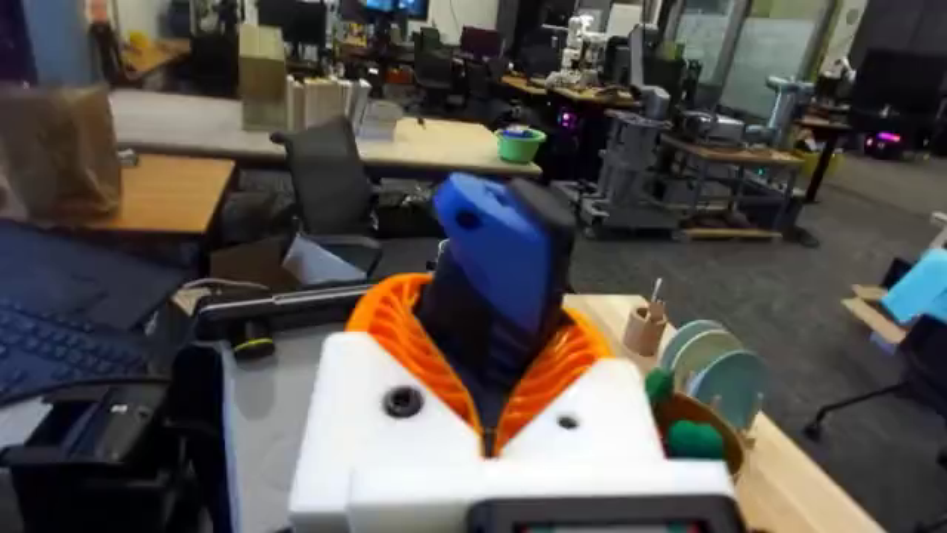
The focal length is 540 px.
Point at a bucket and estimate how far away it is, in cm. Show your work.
Location: (521, 141)
Endpoints: (499, 146), (539, 146)
Apparent span = 539 - 499 = 40 px
True span ≈ 17.6 cm
Depth = focal length * true span / apparent span = 540 * 17.6 / 40 = 237.6 cm
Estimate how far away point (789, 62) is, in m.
5.726
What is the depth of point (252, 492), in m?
0.268
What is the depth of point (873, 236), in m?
5.170
